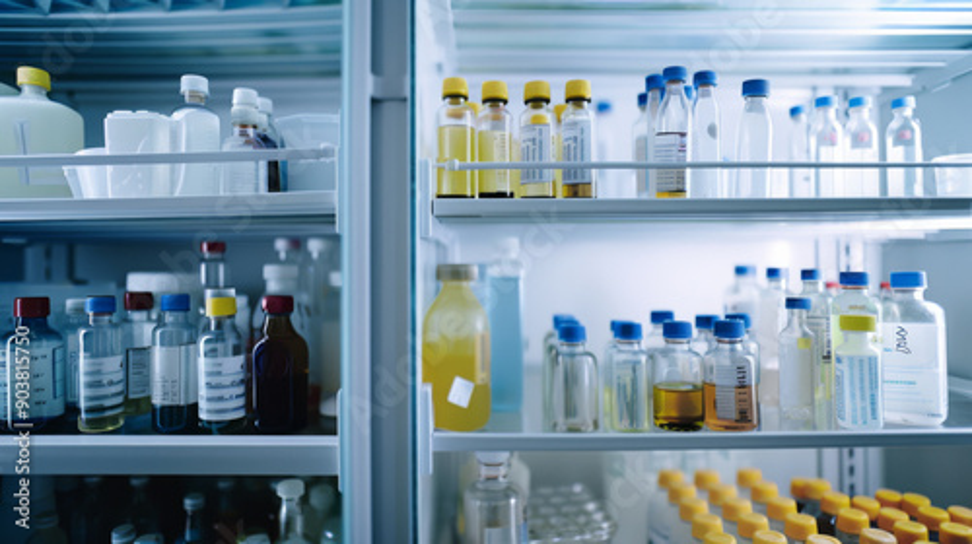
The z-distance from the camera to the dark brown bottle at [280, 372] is 581mm.
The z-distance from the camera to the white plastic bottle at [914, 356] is 563mm.
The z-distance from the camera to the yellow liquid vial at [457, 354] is 595mm.
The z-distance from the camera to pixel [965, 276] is 689mm.
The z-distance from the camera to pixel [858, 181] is 656mm.
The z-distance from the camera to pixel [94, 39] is 647mm.
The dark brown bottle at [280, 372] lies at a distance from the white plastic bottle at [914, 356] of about 604mm.
